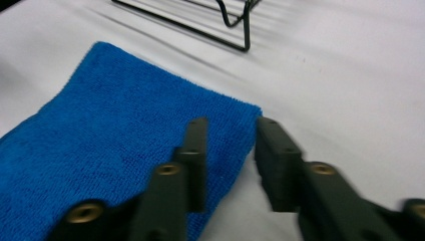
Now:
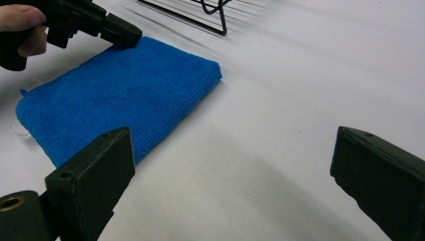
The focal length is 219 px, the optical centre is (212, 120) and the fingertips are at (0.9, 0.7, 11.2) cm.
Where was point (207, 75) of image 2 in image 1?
[249, 131]
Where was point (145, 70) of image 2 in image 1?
[144, 118]
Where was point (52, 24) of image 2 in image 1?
out of view
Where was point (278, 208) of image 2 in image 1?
out of view
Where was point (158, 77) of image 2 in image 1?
[168, 132]
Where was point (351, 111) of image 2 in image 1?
out of view
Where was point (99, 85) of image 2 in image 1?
[75, 153]
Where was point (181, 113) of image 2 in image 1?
[219, 199]
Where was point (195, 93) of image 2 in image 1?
[237, 164]
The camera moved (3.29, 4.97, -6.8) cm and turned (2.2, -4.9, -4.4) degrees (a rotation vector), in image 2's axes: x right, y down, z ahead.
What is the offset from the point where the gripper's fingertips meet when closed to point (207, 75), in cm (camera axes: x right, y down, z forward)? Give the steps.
In image 1: (249, 131)
Lens distortion: small
Without the rotation = (249, 131) rotated by (-2.2, 4.9, 4.4) degrees = (267, 143)
Shift in y = 143 - 75 = 68 px
Pixels from centre = 143 - 120 = 23 px
Depth = (focal length × move down - pixels from centre × move ahead) / shift = (219 × 4.97 - 23 × (-6.8)) / 68 = (1088.43 - (-156.4)) / 68 = 1244.83 / 68 = 18.3 cm
Right of the camera = (x - centre x) × depth / focal length = (207 - 212) × 18.3 / 219 = -0.4 cm
Down from the camera = (y - centre y) × depth / focal length = (75 - 120) × 18.3 / 219 = -3.8 cm
From the fingertips = (right, down, depth) - fingertips = (-0.4, -3.8, 18.3) - (0.9, 0.7, 11.2) = (-1.3, -4.5, 7.1) cm
Between the fingers? no
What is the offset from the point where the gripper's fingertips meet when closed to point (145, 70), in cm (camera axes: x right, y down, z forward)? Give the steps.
In image 1: (144, 118)
Lens distortion: small
Without the rotation = (144, 118) rotated by (-2.2, 4.9, 4.4) degrees = (164, 122)
Shift in y = 122 - 70 = 52 px
Pixels from centre = 122 - 120 = 2 px
Depth = (focal length × move down - pixels from centre × move ahead) / shift = (219 × 4.97 - 2 × (-6.8)) / 52 = (1088.43 - (-13.6)) / 52 = 1102.03 / 52 = 21.2 cm
Right of the camera = (x - centre x) × depth / focal length = (145 - 212) × 21.2 / 219 = -6.5 cm
Down from the camera = (y - centre y) × depth / focal length = (70 - 120) × 21.2 / 219 = -4.8 cm
From the fingertips = (right, down, depth) - fingertips = (-6.5, -4.8, 21.2) - (0.9, 0.7, 11.2) = (-7.4, -5.5, 10.0) cm
Between the fingers? no
